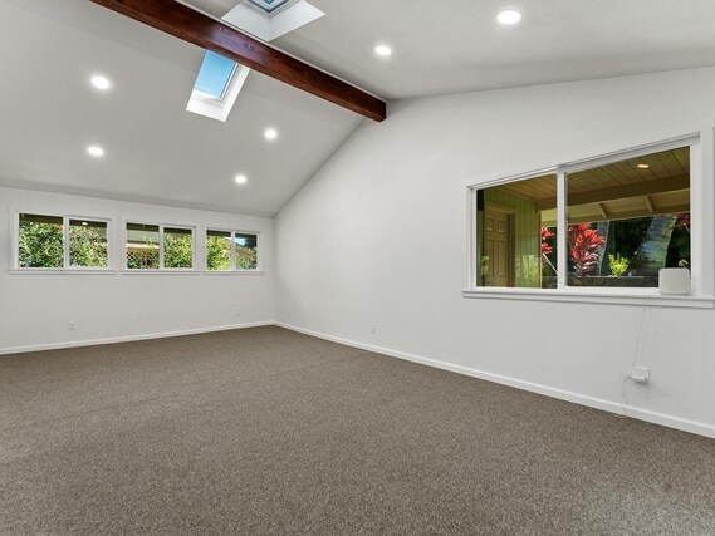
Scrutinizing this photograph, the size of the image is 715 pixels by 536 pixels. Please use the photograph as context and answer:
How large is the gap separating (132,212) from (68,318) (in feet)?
6.16

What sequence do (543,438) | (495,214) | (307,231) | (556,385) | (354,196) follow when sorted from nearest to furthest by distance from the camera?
(543,438) < (556,385) < (495,214) < (354,196) < (307,231)

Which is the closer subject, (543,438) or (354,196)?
(543,438)

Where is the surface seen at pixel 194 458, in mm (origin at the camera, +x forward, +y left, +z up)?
(2116, 986, -1149)

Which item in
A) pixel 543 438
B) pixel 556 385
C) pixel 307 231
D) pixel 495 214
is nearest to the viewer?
pixel 543 438

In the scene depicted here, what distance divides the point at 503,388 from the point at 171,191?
5524mm

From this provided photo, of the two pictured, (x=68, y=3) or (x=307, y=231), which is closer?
(x=68, y=3)

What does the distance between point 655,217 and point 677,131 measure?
0.63 meters

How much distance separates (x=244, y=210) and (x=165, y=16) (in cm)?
415

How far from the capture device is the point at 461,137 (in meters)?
3.99

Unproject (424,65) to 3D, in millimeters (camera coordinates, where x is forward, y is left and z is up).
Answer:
(3410, -617, 1898)

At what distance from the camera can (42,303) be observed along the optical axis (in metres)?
4.96

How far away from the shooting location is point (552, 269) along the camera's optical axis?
346 centimetres

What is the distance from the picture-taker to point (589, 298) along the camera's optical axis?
308 centimetres

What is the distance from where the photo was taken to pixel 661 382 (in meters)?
2.74

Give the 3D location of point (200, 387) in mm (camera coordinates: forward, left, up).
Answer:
(3447, 1543, -1170)

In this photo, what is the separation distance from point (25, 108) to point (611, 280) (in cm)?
600

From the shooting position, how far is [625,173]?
10.1ft

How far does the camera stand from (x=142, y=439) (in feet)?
7.69

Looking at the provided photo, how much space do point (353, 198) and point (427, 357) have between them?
2511 mm

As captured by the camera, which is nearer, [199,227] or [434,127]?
[434,127]

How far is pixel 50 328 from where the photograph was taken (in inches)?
197

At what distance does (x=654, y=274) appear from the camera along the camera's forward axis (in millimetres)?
2913
